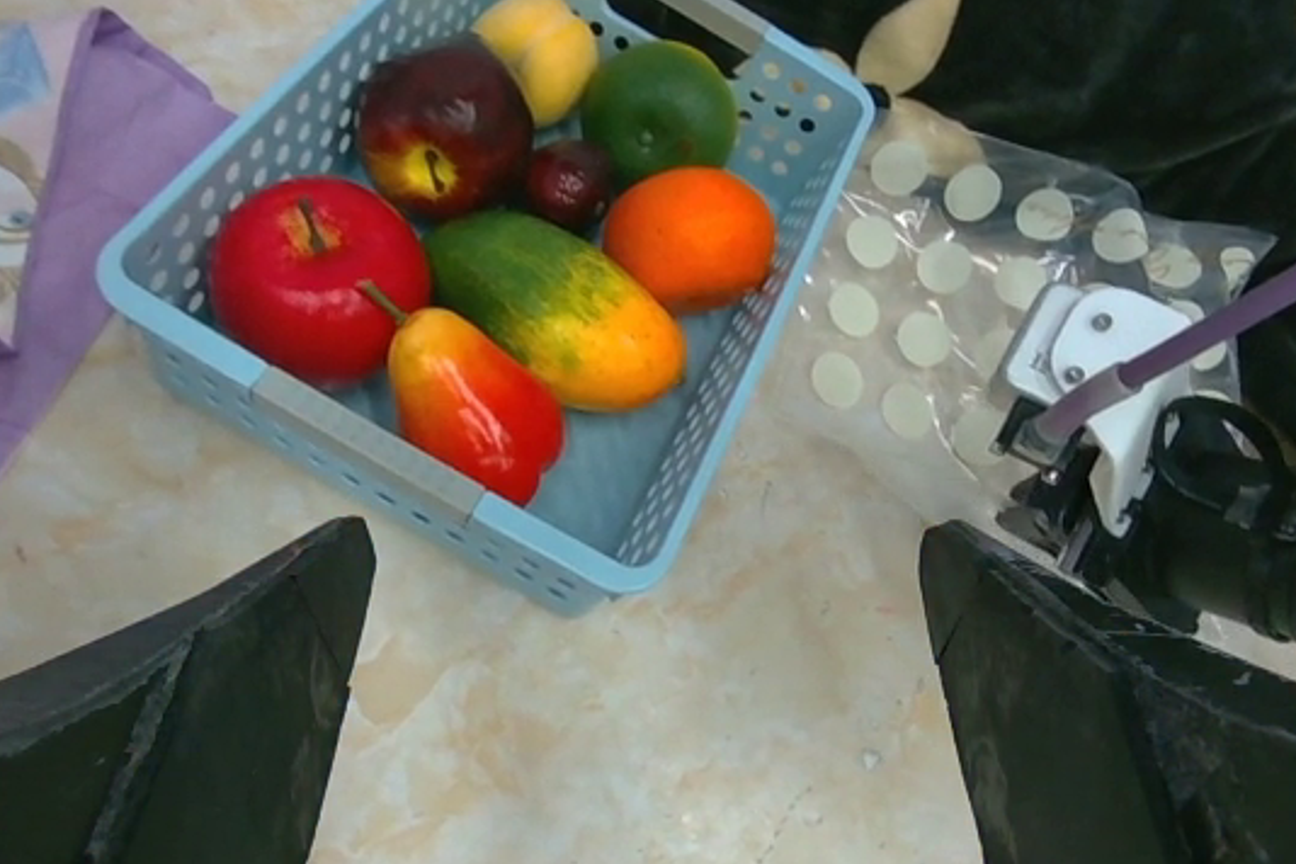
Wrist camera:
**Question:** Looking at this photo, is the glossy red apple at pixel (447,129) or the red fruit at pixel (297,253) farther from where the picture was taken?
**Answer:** the glossy red apple

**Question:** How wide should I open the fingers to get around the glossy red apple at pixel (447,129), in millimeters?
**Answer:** about 73 mm

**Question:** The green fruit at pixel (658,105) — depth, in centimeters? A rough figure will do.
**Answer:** about 44 cm

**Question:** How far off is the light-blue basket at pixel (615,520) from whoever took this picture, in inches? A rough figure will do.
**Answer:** about 16 in

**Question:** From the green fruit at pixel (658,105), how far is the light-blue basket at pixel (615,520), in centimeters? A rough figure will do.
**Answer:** about 19 cm

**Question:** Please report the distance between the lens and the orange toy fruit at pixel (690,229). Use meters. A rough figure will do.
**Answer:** about 0.40 m

